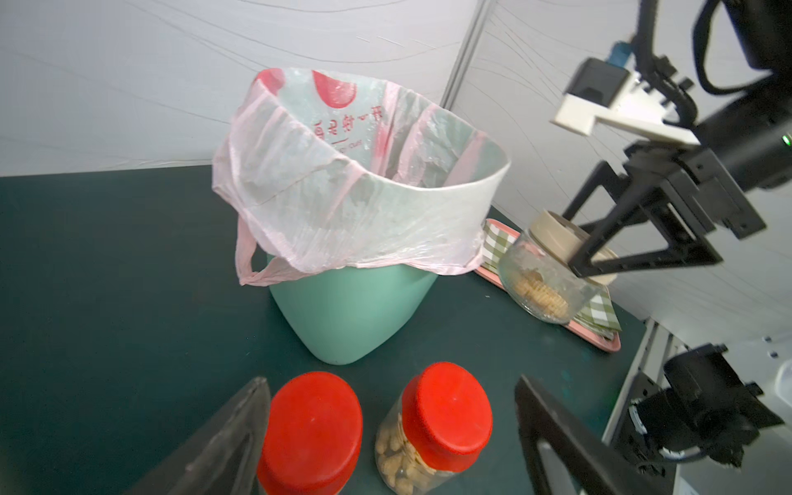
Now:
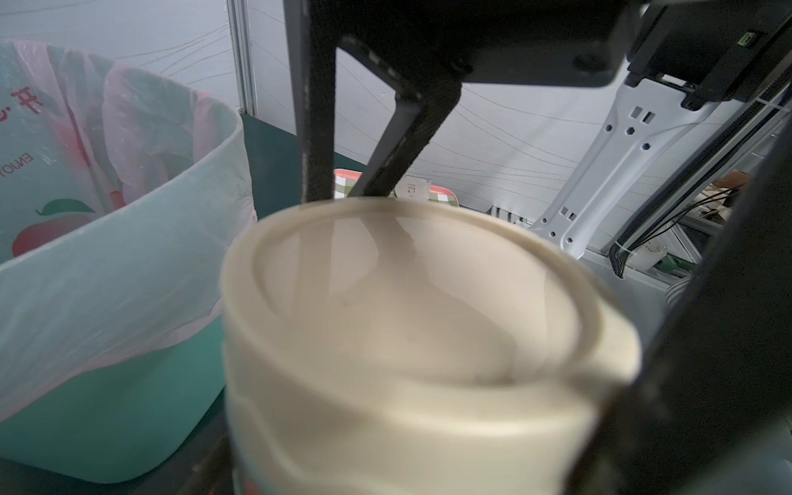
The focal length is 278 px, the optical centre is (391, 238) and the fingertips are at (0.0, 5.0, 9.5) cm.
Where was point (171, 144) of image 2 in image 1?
[439, 159]
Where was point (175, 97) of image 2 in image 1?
[459, 131]
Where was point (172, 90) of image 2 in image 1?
[460, 127]
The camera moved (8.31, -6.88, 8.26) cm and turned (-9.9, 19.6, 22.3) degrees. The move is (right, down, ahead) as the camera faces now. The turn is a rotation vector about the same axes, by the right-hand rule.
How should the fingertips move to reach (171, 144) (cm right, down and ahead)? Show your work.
Same point in image 1: (439, 159)
Lens distortion: small
Corrected for the turn = (439, 159) rotated by (9.9, -19.6, -22.3) degrees = (298, 108)
Shift in x = 298 − 171 = 127 px
Pixels from centre = 298 − 391 = -93 px
Depth = (focal length × move right − pixels from centre × move ahead) ÷ shift = (278 × 8.31 − (-93) × 8.26) ÷ 127 = (2310.18 − (-768.18)) ÷ 127 = 3078.36 ÷ 127 = 24.2 cm
Right of the camera ≈ -19.2 cm
Down from the camera ≈ -7.7 cm
From the fingertips = (right, down, depth) − fingertips = (-19.2, -7.7, 24.2) − (0.0, 5.0, 9.5) = (-19.2, -12.7, 14.7) cm
Is that point where the fingertips would close? no
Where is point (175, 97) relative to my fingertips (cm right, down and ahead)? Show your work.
Same point in image 1: (459, 131)
Lens distortion: small
Corrected for the turn = (459, 131) rotated by (9.9, -19.6, -22.3) degrees = (307, 71)
Shift in x = 307 − 175 = 132 px
Pixels from centre = 307 − 391 = -84 px
Depth = (focal length × move right − pixels from centre × move ahead) ÷ shift = (278 × 8.31 − (-84) × 8.26) ÷ 132 = (2310.18 − (-693.84)) ÷ 132 = 3004.02 ÷ 132 = 22.8 cm
Right of the camera ≈ -17.8 cm
Down from the camera ≈ -10.8 cm
From the fingertips = (right, down, depth) − fingertips = (-17.8, -10.8, 22.8) − (0.0, 5.0, 9.5) = (-17.8, -15.8, 13.3) cm
Is that point where the fingertips would close? no
